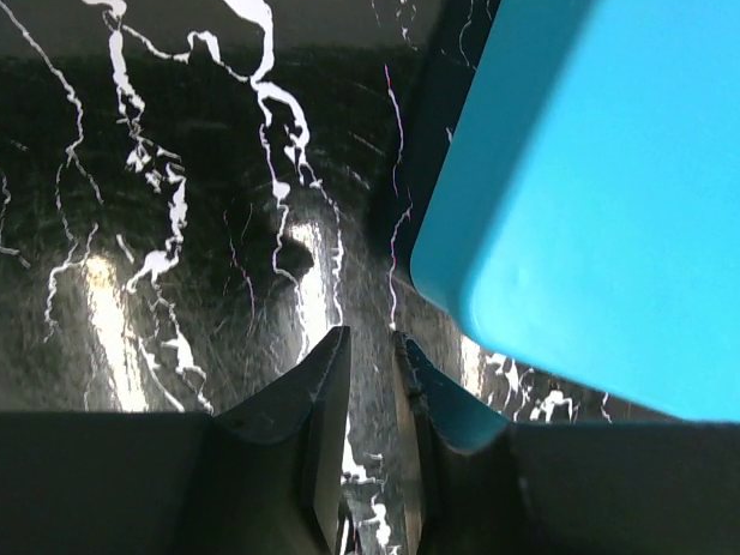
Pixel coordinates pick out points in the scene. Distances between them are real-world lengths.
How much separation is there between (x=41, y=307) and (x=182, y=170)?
0.073 m

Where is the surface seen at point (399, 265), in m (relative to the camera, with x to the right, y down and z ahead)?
(0.014, -0.006, 0.219)

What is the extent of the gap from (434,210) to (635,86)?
0.269 feet

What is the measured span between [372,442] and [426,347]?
0.057 meters

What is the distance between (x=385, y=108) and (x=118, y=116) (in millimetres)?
103

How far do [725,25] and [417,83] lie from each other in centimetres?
11.1

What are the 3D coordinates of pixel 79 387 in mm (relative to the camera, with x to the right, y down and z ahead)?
(-115, 44, 185)

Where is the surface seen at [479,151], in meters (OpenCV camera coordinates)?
(0.041, -0.047, 0.175)

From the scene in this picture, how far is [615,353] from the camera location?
7.23 inches

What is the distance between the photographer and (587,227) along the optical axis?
164 mm

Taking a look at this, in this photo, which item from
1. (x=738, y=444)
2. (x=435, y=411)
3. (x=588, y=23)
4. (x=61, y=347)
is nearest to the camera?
(x=738, y=444)

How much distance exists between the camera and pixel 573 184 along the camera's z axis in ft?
0.517

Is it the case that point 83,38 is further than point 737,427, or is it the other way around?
point 83,38

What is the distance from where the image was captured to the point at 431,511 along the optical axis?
0.198ft

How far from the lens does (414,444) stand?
0.082 meters

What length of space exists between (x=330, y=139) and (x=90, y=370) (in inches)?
5.26

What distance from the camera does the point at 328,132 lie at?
19.3cm

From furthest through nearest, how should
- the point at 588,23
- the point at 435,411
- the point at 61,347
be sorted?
1. the point at 61,347
2. the point at 588,23
3. the point at 435,411

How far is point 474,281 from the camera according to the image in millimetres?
157

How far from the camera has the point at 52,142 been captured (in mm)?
163

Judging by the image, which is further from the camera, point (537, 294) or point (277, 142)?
point (277, 142)

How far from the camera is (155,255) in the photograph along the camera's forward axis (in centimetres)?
18.3

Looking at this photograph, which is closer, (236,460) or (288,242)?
(236,460)
